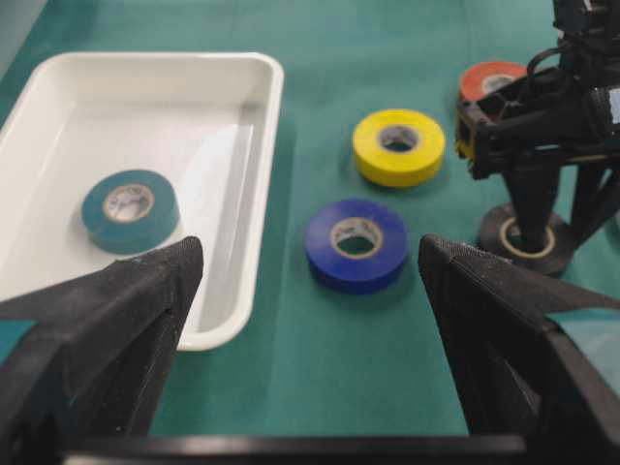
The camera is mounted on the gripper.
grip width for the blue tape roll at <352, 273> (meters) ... 0.07
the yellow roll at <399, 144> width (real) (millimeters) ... 72
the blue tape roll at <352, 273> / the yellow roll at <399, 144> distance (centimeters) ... 15
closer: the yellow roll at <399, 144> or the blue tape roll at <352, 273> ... blue tape roll
